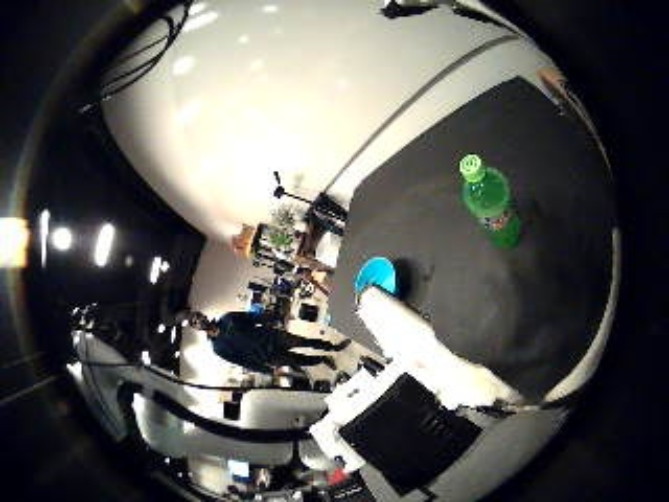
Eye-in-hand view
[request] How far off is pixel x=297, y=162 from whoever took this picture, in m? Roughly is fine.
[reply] Depth: 1.02m.
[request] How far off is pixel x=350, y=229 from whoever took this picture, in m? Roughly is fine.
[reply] Depth: 0.94m.
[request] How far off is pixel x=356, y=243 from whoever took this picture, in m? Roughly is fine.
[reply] Depth: 0.80m.
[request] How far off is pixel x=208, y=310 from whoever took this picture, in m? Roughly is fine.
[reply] Depth: 4.85m.
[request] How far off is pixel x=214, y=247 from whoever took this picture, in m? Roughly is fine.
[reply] Depth: 5.42m.
